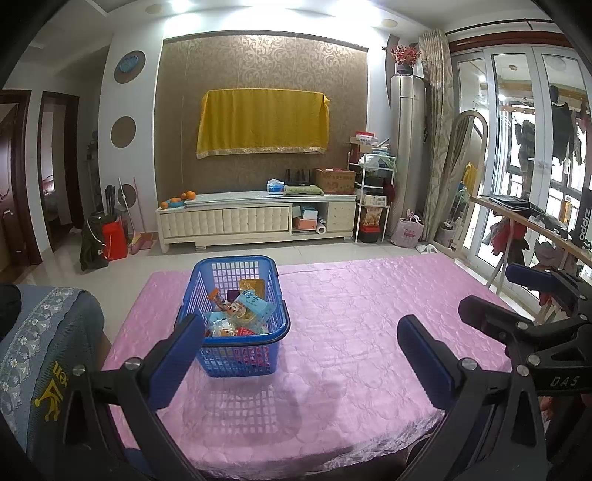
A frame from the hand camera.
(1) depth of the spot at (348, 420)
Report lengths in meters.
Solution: Around 0.30 metres.
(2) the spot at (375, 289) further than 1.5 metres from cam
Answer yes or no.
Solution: No.
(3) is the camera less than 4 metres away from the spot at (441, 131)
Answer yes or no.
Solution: Yes.
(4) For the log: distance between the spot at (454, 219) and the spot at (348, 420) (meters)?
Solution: Around 2.79 metres.
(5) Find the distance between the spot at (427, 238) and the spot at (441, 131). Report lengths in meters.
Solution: Around 1.11 metres.
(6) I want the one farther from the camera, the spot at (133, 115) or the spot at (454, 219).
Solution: The spot at (454, 219).
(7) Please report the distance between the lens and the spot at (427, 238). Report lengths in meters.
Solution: Around 2.08 metres.
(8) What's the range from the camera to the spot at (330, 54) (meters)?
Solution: Around 1.58 metres.
